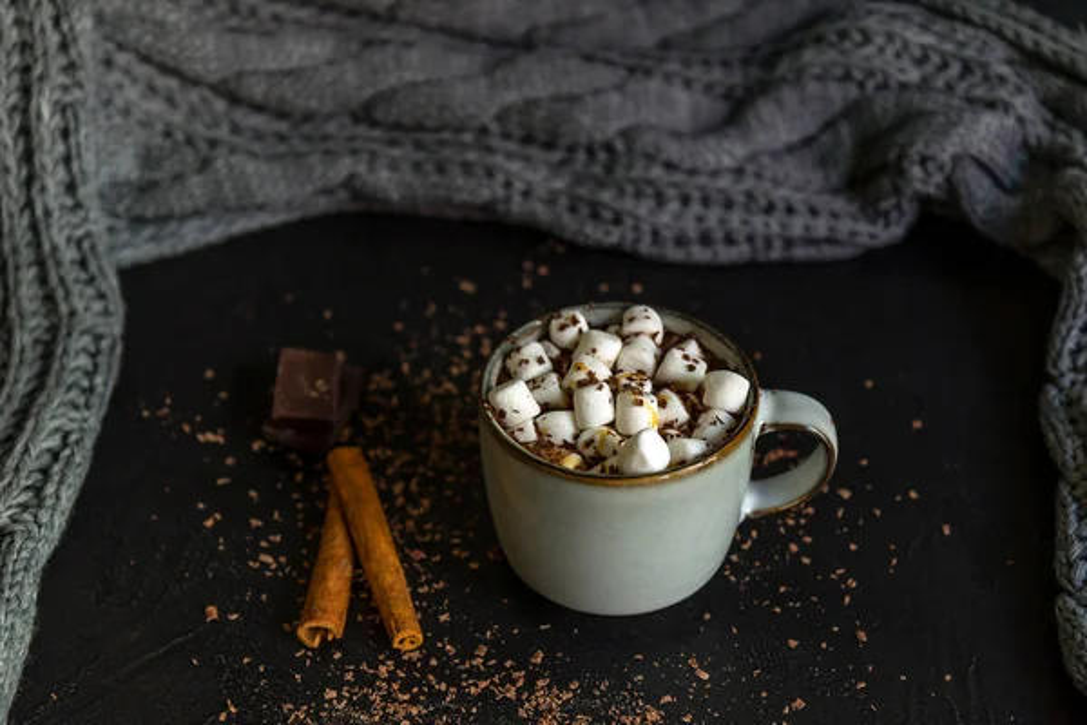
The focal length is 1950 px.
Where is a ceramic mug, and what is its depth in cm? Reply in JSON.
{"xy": [644, 510], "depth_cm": 59.2}
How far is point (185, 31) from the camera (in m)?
0.77
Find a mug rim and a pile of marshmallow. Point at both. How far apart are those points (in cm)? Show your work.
Mug rim: pixel (625, 479), depth ~ 58.3 cm
Pile of marshmallow: pixel (616, 396), depth ~ 61.1 cm
Gap in the image plane ~ 2.5 cm
Depth gap = 61.1 - 58.3 = 2.8 cm
Straight-line distance = sqrt(gap in the image plane**2 + depth gap**2) = sqrt(2.5**2 + 2.8**2) = 3.8 cm
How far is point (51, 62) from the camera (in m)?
0.73
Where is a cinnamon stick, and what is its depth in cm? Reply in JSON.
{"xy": [375, 546], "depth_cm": 64.5}
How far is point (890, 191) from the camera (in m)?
0.77
